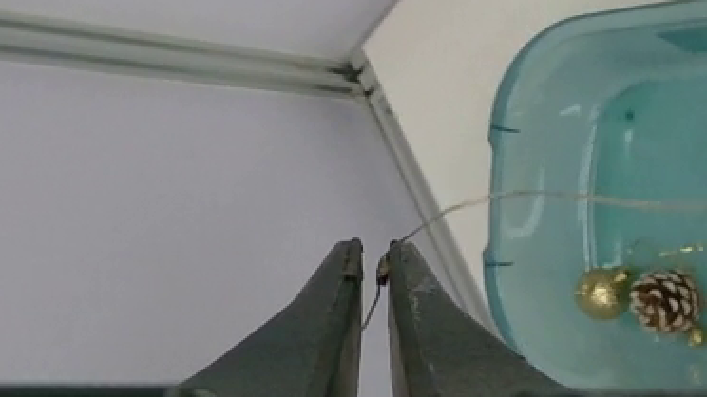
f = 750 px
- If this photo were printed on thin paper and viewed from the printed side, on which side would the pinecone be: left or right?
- Right
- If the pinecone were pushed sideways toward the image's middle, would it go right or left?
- Left
